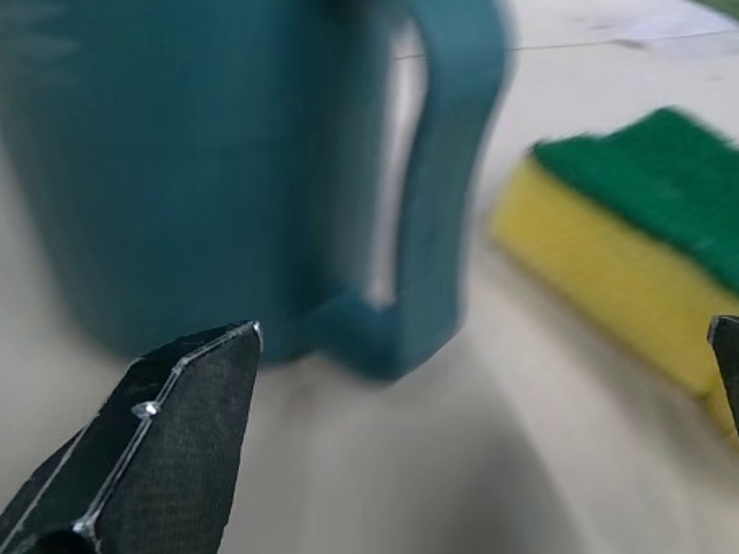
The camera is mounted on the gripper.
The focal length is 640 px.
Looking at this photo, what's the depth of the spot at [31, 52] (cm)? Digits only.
9

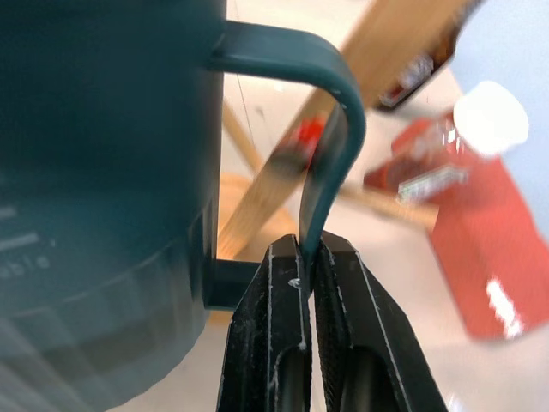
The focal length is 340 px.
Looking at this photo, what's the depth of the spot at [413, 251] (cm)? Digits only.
33

